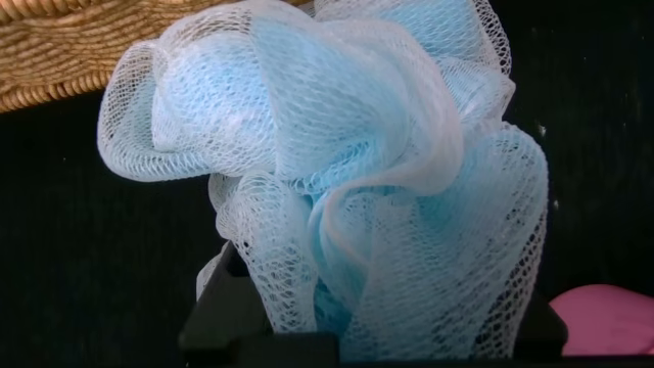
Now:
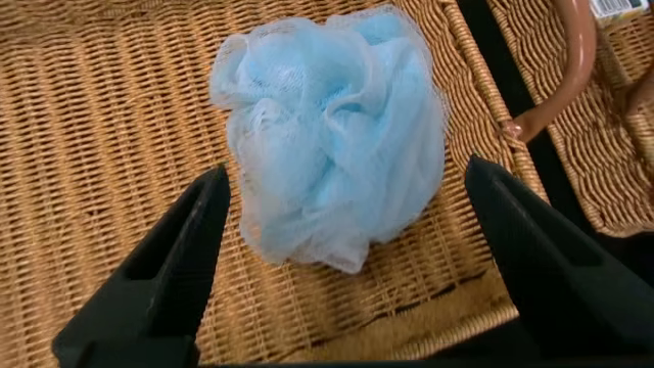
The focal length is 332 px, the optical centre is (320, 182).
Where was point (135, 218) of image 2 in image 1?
out of view
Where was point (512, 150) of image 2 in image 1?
out of view
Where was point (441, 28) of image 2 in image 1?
out of view
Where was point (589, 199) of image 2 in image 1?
out of view
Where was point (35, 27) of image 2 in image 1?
out of view
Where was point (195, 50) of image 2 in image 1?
out of view
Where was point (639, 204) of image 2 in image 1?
out of view
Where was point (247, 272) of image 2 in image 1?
out of view
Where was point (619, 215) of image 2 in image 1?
out of view
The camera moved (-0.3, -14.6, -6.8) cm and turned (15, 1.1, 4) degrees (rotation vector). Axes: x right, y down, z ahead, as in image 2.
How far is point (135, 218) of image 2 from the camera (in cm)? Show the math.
Match in image 1: out of view, so can't triangulate
Depth ≈ 23.1 cm
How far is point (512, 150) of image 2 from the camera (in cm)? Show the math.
Match in image 1: out of view, so can't triangulate
Depth ≈ 20.5 cm
